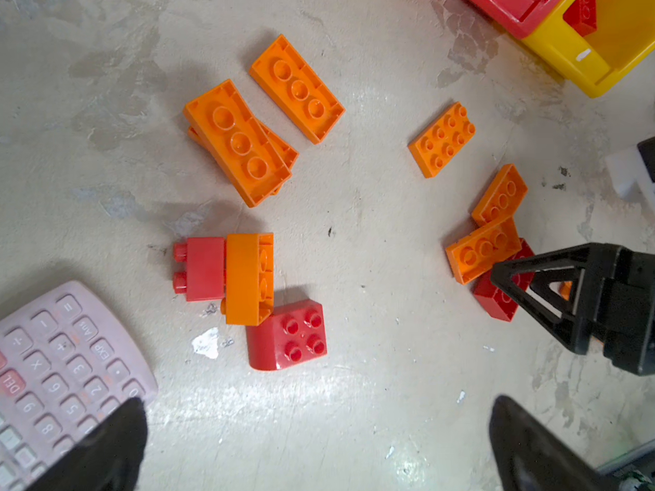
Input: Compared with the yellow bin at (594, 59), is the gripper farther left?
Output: yes
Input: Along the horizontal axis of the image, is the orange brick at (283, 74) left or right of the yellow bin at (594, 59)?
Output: left
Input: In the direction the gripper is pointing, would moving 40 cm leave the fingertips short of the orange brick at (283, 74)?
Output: no
